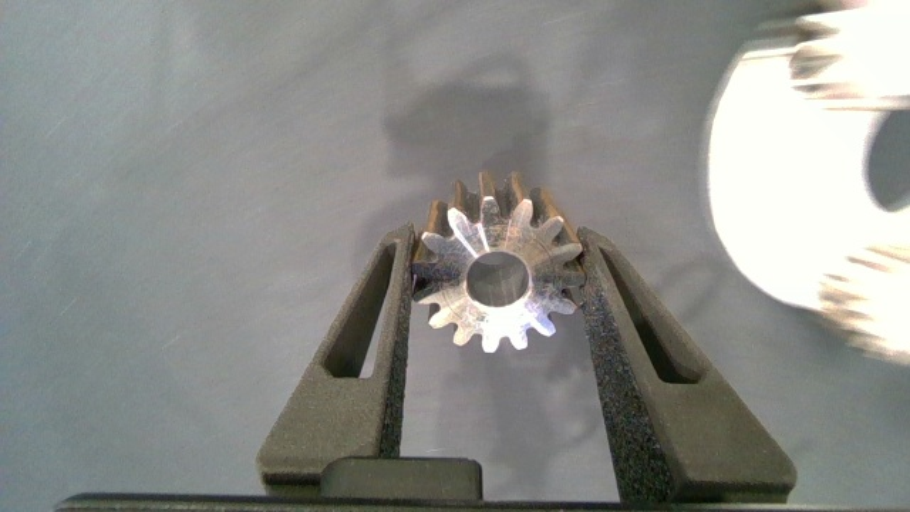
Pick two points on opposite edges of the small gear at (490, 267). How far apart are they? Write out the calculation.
True span ≈ 3.7 cm
Edges: (435, 305), (562, 219)
Span in pixels = √((562 − 435)² + (305 − 219)²) = 153 px
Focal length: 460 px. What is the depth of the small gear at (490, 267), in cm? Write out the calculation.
Distance from the camera = focal length × true span ÷ span in pixels = 460 × 3.7 ÷ 153 = 11.1 cm
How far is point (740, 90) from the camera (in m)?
0.17
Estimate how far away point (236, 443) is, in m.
0.21
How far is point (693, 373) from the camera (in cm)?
8.1
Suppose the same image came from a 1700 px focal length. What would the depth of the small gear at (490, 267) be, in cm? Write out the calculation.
Distance from the camera = focal length × true span ÷ span in pixels = 1700 × 3.7 ÷ 153 = 41.1 cm
